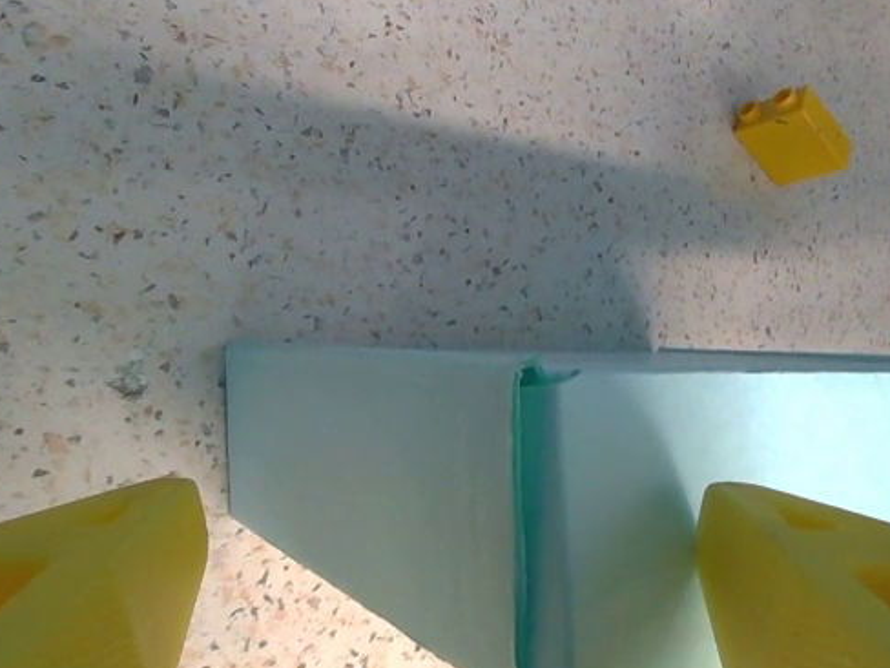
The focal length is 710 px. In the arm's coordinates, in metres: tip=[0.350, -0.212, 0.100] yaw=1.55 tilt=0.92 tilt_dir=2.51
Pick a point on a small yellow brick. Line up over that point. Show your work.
Small yellow brick: pixel (790, 134)
Spot straight below the gripper: (449, 517)
Offset right in the picture ≈ 0.223 m
Offset up in the picture ≈ 0.132 m
Picture right, in the arm's axes = (cos(yaw), sin(yaw)) = (cos(1.55), sin(1.55)) = (0.021, 1.000)
Picture up, in the arm's axes = (-sin(yaw), cos(yaw)) = (-1.000, 0.021)
Move = offset right × picture right + offset up × picture up = 0.223 × (0.021, 1.000) + 0.132 × (-1.000, 0.021) = (-0.127, 0.226) m
New position = tip + move = (0.350, -0.212) + (-0.127, 0.226) = (0.223, 0.014) m
Length of the move = √((-0.127)² + 0.226²) = 0.259 m
Lined up before moving (within 0.02 m)? 0.259 ≥ 0.02, so no
